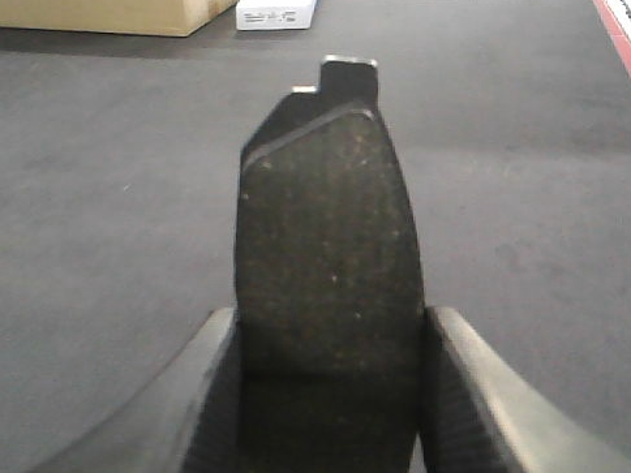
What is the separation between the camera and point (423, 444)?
0.126 metres

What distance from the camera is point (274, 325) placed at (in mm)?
126

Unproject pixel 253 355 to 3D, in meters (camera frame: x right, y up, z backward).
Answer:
(-0.012, -0.023, -0.127)

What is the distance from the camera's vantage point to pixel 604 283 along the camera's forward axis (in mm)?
540

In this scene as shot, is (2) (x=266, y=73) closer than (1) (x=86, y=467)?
No

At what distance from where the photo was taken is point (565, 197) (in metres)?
0.657

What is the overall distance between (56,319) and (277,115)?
0.480 metres

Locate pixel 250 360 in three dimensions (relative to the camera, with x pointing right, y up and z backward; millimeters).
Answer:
(-12, -24, -127)

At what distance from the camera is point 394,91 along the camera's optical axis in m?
0.917

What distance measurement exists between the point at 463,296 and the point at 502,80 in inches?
19.75

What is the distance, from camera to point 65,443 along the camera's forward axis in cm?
44.5

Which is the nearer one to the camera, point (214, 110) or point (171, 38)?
point (214, 110)

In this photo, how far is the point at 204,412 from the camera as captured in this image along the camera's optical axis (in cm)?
9.2

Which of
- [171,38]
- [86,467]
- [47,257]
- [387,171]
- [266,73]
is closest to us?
[86,467]

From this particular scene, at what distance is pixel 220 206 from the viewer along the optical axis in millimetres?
680

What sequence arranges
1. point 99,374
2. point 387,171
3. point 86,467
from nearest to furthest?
1. point 86,467
2. point 387,171
3. point 99,374

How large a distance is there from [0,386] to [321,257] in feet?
1.474

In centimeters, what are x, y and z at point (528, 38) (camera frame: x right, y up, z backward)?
(36.4, 33.9, -107.5)

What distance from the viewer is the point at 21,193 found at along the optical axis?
72.6cm

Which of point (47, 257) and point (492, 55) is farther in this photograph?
point (492, 55)

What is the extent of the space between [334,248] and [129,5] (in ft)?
3.857

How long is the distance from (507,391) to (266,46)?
1.085m

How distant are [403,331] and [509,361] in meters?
0.379
